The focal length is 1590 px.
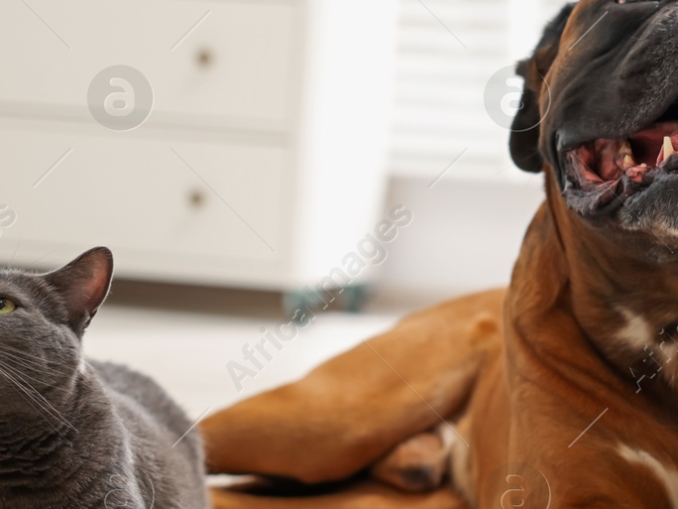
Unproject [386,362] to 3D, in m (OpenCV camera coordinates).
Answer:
(0.08, 0.18, 2.66)

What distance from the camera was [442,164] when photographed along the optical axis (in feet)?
19.4

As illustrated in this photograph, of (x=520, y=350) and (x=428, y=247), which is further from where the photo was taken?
(x=428, y=247)

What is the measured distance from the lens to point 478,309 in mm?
2746

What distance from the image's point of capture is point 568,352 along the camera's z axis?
6.74 ft

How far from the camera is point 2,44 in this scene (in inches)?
214

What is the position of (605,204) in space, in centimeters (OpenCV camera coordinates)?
(32, -6, 189)

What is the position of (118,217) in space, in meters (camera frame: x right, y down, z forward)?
(-0.75, -0.12, 5.38)

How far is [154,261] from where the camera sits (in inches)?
212

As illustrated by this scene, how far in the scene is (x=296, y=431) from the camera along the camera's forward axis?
2563mm

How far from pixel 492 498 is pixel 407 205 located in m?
3.76

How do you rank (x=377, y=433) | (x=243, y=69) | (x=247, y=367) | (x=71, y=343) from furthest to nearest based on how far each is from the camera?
(x=243, y=69) > (x=247, y=367) > (x=377, y=433) > (x=71, y=343)

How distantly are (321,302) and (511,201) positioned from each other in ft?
2.66

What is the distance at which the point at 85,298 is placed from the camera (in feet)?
6.04

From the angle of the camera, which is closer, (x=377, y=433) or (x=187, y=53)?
(x=377, y=433)

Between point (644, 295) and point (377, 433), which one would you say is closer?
point (644, 295)

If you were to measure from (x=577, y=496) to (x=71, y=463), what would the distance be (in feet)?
2.04

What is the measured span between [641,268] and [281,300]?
375cm

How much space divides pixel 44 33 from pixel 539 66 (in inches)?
137

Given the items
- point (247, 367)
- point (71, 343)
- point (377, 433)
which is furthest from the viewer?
point (247, 367)

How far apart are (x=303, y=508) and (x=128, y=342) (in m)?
2.13

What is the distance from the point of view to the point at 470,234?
594cm

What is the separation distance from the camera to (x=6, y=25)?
543 centimetres
